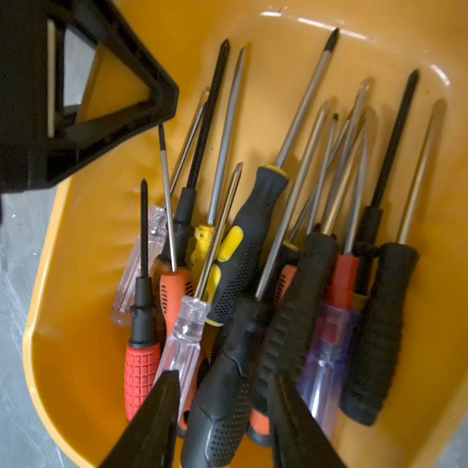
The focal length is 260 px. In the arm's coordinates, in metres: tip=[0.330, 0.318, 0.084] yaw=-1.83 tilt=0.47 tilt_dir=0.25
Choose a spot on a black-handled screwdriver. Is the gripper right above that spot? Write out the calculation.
Black-handled screwdriver: at (217, 421)
Going straight down, the gripper lands at: (232, 343)
Error right in the image ≈ -0.006 m
Error up in the image ≈ -0.029 m
Image right, in the arm's axes = (cos(yaw), sin(yaw)) = (cos(-1.83), sin(-1.83)) = (-0.256, -0.967)
Image up, in the arm's axes = (-sin(yaw), cos(yaw)) = (0.967, -0.256)
Move = error right × image right + error up × image up = -0.006 × (-0.256, -0.967) + (-0.029) × (0.967, -0.256) = (-0.027, 0.013) m
Goal = tip + move = (0.330, 0.318) + (-0.027, 0.013) = (0.303, 0.331) m
Length of the move = √((-0.027)² + 0.013²) = 0.030 m
Lined up (within 0.02 m)? 0.030 ≥ 0.02, so no
